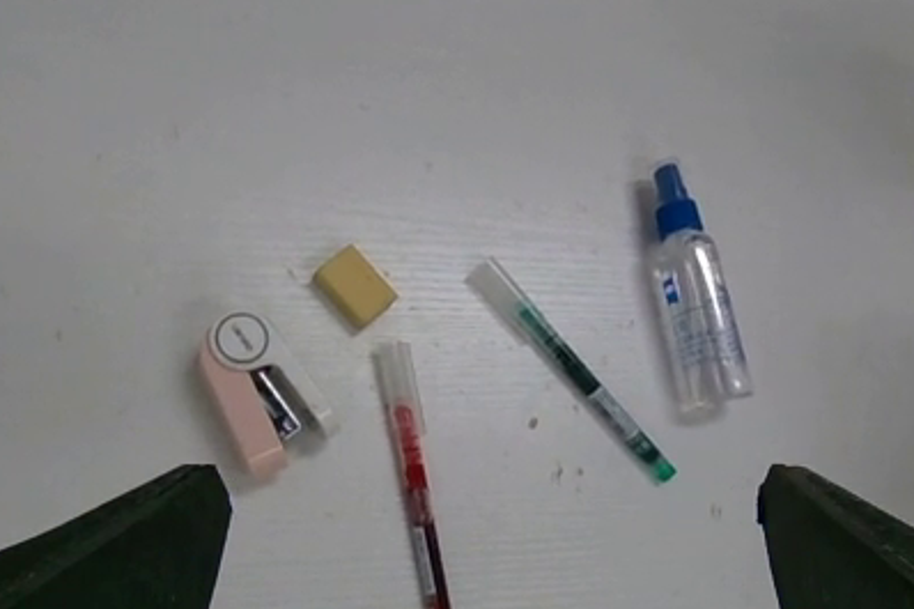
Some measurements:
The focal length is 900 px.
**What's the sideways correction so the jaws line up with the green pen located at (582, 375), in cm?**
Around 3.3 centimetres to the right.

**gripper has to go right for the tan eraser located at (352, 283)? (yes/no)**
no

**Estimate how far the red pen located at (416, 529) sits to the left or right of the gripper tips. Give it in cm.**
Around 4.2 centimetres to the left.

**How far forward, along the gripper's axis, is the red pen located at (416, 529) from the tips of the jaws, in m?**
I'd say 0.117 metres.

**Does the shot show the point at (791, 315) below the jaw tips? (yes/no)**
No.

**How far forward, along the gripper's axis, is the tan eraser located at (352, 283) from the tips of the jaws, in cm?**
Roughly 20.4 centimetres ahead of the tips.

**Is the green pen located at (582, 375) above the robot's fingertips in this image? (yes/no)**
Yes.

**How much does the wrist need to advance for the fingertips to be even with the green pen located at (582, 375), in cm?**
19.8 centimetres.

